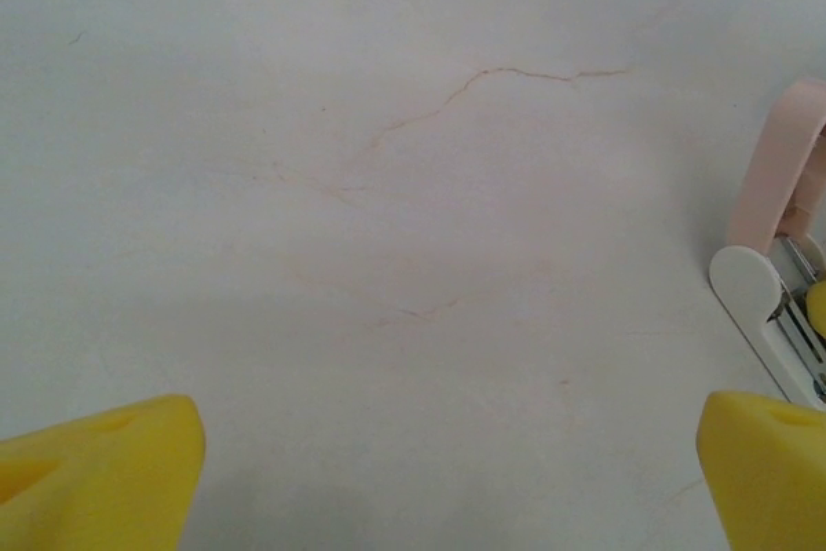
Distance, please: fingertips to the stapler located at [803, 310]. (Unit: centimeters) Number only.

14.4

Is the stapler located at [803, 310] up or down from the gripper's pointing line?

down

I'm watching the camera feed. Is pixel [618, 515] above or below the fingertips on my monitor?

below

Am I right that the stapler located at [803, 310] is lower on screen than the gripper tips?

no

